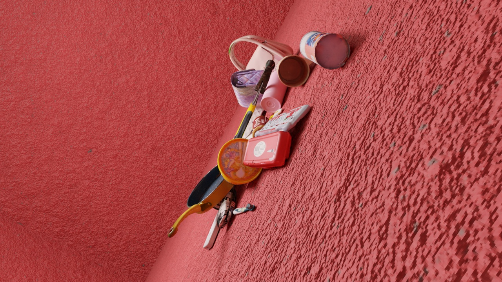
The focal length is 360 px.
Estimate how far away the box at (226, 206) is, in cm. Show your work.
Opposite edges: (233, 188), (219, 228)
Actual size parallel to the image plane ≈ 12.1 cm
Size in pixels = √((233 - 219)² + (228 - 188)²) = 42 px
Distance = focal length × actual size / size in pixels = 360 × 12.1 / 42 = 103.7 cm
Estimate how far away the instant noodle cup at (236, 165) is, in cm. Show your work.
Opposite edges: (227, 141), (248, 182)
Actual size parallel to the image plane ≈ 12.4 cm
Size in pixels = √((248 - 227)² + (182 - 141)²) = 46 px
Distance = focal length × actual size / size in pixels = 360 × 12.4 / 46 = 97.0 cm
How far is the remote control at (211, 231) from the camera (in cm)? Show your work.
Opposite edges: (217, 213), (203, 247)
Actual size parallel to the image plane ≈ 11.3 cm
Size in pixels = √((217 - 203)² + (247 - 213)²) = 37 px
Distance = focal length × actual size / size in pixels = 360 × 11.3 / 37 = 109.9 cm
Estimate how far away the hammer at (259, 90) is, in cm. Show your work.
Opposite edges: (273, 60), (236, 138)
Actual size parallel to the image plane ≈ 28.2 cm
Size in pixels = √((273 - 236)² + (138 - 60)²) = 86 px
Distance = focal length × actual size / size in pixels = 360 × 28.2 / 86 = 118.0 cm
